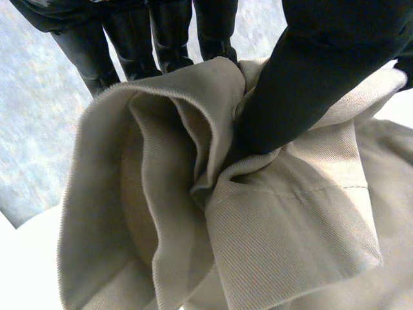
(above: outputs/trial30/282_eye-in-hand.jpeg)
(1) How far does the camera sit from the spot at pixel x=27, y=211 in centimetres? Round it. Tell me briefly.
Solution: 66 cm from the camera.
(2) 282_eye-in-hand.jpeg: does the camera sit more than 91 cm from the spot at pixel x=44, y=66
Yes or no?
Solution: no
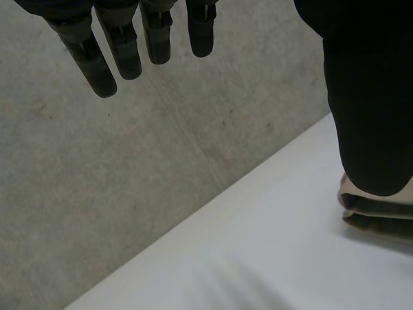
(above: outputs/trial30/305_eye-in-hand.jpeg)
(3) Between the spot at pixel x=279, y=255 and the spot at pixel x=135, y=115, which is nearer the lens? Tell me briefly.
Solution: Pretty sure it's the spot at pixel x=279, y=255.
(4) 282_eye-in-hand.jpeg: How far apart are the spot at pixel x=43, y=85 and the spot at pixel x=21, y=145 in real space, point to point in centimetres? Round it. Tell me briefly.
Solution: It comes to 16 cm.
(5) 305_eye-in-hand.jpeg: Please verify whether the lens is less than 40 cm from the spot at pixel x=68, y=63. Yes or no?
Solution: no
